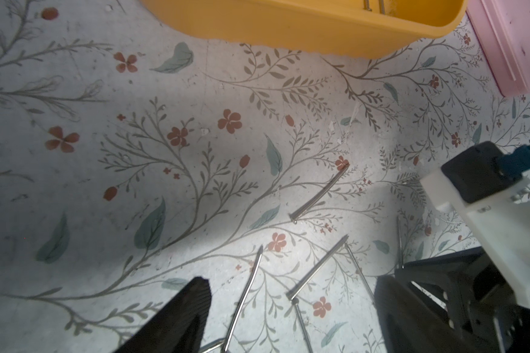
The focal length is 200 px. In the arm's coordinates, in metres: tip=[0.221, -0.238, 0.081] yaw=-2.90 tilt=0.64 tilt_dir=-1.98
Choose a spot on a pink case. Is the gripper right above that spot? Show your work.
Pink case: at (501, 10)
Where the gripper would land: (254, 243)
Gap right in the picture: about 0.290 m
Gap up in the picture: about 0.232 m
Picture right, in the arm's axes = (cos(yaw), sin(yaw)) = (cos(-2.90), sin(-2.90)) = (-0.971, -0.239)
Picture up, in the arm's axes = (-sin(yaw), cos(yaw)) = (0.239, -0.971)
Move = gap right * picture right + gap up * picture up = 0.290 * (-0.971, -0.239) + 0.232 * (0.239, -0.971) = (-0.226, -0.295) m
Target = tip + move = (0.221, -0.238) + (-0.226, -0.295) = (-0.005, -0.533) m
Distance to move = sqrt((-0.226)^2 + (-0.295)^2) = 0.372 m
Lined up (within 0.02 m)? 0.372 >= 0.02, so no
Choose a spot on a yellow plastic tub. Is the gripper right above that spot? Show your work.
Yellow plastic tub: at (309, 21)
Where the gripper would land: (254, 243)
Gap right in the picture: about 0.021 m
Gap up in the picture: about 0.137 m
Picture right, in the arm's axes = (cos(yaw), sin(yaw)) = (cos(-2.90), sin(-2.90)) = (-0.971, -0.239)
Picture up, in the arm's axes = (-sin(yaw), cos(yaw)) = (0.239, -0.971)
Move = gap right * picture right + gap up * picture up = 0.021 * (-0.971, -0.239) + 0.137 * (0.239, -0.971) = (0.012, -0.138) m
Target = tip + move = (0.221, -0.238) + (0.012, -0.138) = (0.233, -0.376) m
Distance to move = sqrt(0.012^2 + (-0.138)^2) = 0.139 m
Lined up (within 0.02 m)? 0.139 >= 0.02, so no
